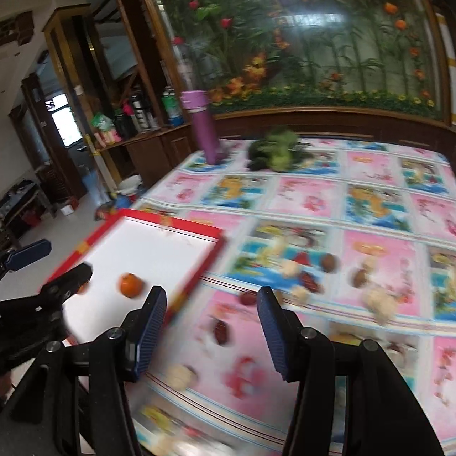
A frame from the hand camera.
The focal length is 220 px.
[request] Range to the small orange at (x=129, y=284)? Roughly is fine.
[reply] approximately 27 cm
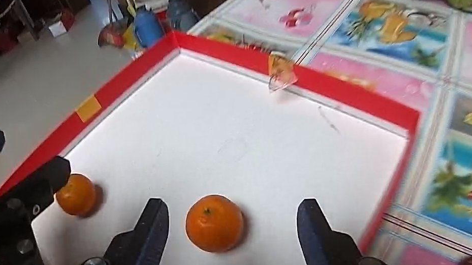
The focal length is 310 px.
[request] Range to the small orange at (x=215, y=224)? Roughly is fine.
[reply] approximately 16 cm
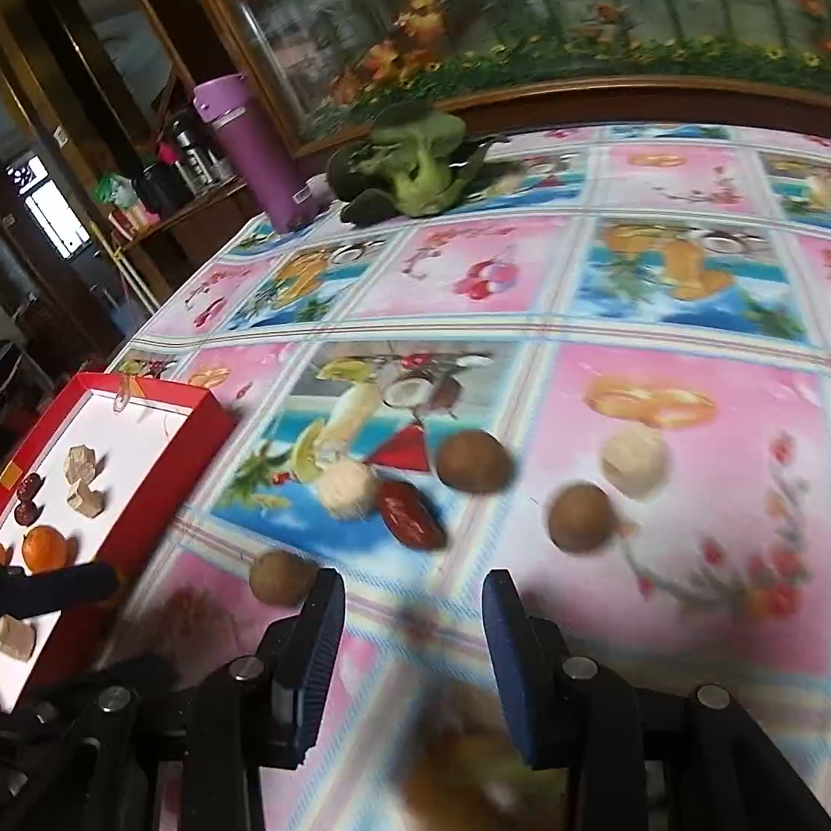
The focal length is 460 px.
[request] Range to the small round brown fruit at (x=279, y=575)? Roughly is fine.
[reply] approximately 15 cm
